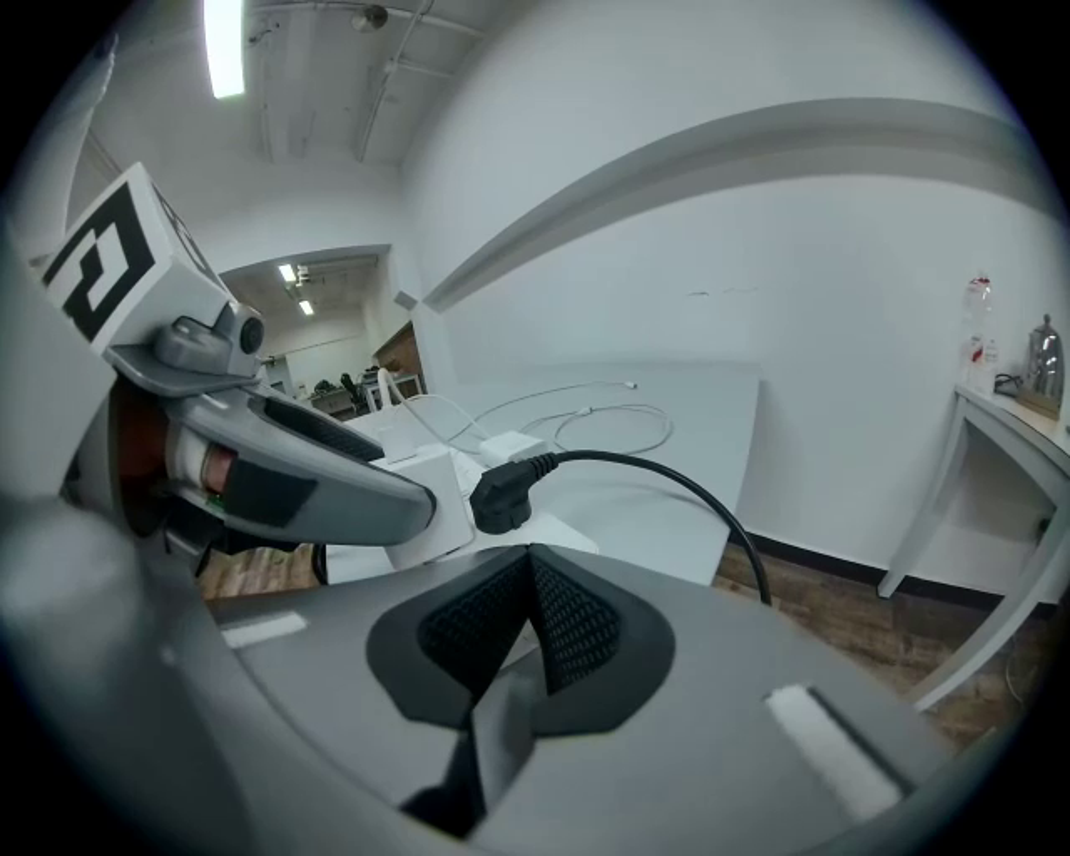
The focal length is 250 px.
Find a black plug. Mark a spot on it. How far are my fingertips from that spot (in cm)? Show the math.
Where the fingertips would meet: pixel (519, 541), depth ≈ 10.7 cm
Black plug: pixel (499, 500), depth ≈ 13.9 cm
Forward = object depth - fingertip depth = 13.9 - 10.7 = 3.2 cm
Right of the fingertips ≈ -1.3 cm
Down from the fingertips ≈ -0.9 cm
Straight-line distance = sqrt(forward^2 + right^2 + down^2) = sqrt(3.2^2 + (-1.3)^2 + (-0.9)^2) = 3.6 cm
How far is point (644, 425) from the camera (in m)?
0.327
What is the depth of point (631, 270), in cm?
87.2
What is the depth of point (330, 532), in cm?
6.8
